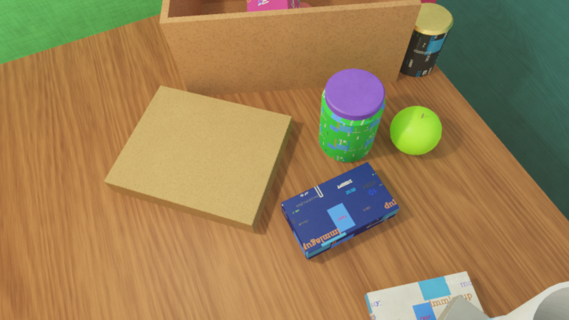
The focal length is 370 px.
Input: What distance separates the can seen at (x=426, y=40) from the camera? Reply in plain English.
Output: I'd estimate 23.9 inches.
Input: What distance separates the box seen at (x=203, y=157) from the camera? Reply in plain English.
Output: I'd estimate 23.0 inches.
Input: What distance separates the jar seen at (x=350, y=114) from the camera? Reply in plain English.
Output: I'd estimate 19.7 inches.
